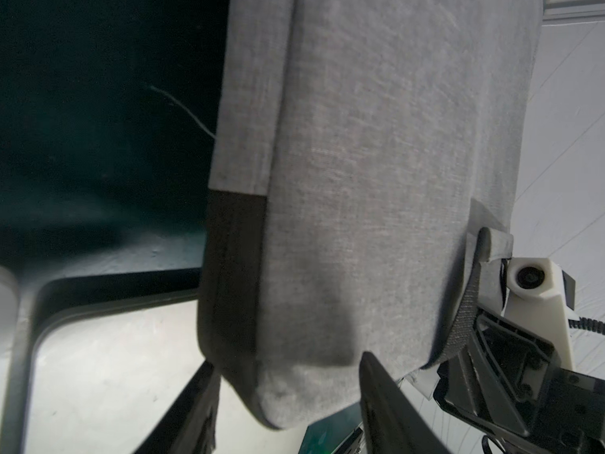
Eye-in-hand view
| farther from viewpoint the bag @ column 387, row 174 vs pixel column 594, row 384 | pixel column 594, row 384 |
| range to pixel column 230, row 152 | 6.5 centimetres |
| pixel column 26, row 354 depth | 8.3 centimetres |
| pixel column 177, row 198 distance from viewpoint | 10.6 centimetres |
| est. distance pixel column 26, row 354 to the bag @ column 387, row 174 | 12.9 centimetres |
